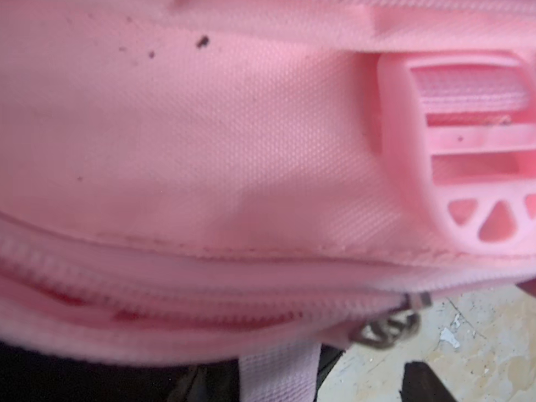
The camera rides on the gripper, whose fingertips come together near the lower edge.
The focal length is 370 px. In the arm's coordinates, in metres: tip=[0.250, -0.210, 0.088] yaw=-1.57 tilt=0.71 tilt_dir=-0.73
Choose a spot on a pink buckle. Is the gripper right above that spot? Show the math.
Pink buckle: at (472, 135)
Spot straight below the gripper: (297, 388)
Gap right in the image ≈ 0.021 m
Gap up in the image ≈ 0.059 m
Image right, in the arm's axes = (cos(yaw), sin(yaw)) = (cos(-1.57), sin(-1.57)) = (0.001, -1.000)
Image up, in the arm's axes = (-sin(yaw), cos(yaw)) = (1.000, 0.001)
Move = gap right · image right + gap up · image up = 0.021 · (0.001, -1.000) + 0.059 · (1.000, 0.001) = (0.059, -0.021) m
Target = tip + move = (0.250, -0.210) + (0.059, -0.021) = (0.309, -0.231) m
Distance to move = √(0.059² + (-0.021)²) = 0.063 m
Lined up (within 0.02 m)? 0.063 ≥ 0.02, so no
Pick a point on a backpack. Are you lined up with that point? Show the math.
Backpack: at (168, 114)
Spot straight below the gripper: (297, 388)
Gap right in the image ≈ -0.034 m
Gap up in the image ≈ 0.062 m
Image right, in the arm's axes = (cos(yaw), sin(yaw)) = (cos(-1.57), sin(-1.57)) = (0.001, -1.000)
Image up, in the arm's axes = (-sin(yaw), cos(yaw)) = (1.000, 0.001)
Move = gap right · image right + gap up · image up = -0.034 · (0.001, -1.000) + 0.062 · (1.000, 0.001) = (0.062, 0.034) m
Target = tip + move = (0.250, -0.210) + (0.062, 0.034) = (0.312, -0.176) m
Distance to move = √(0.062² + 0.034²) = 0.071 m
Lined up (within 0.02 m)? 0.071 ≥ 0.02, so no
